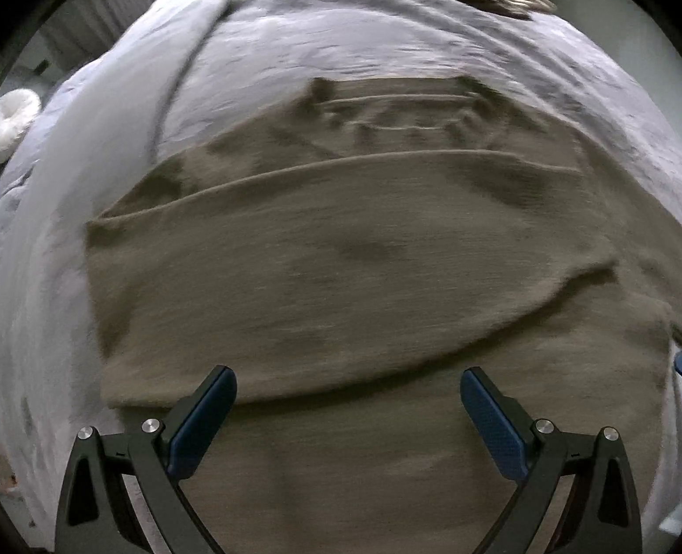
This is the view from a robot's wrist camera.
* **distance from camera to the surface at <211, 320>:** 133 millimeters
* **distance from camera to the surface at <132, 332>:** 134 millimeters
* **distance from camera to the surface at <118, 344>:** 131 millimeters
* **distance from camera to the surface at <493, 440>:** 71 millimeters
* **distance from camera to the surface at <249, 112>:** 171 millimeters
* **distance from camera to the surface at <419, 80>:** 161 millimeters
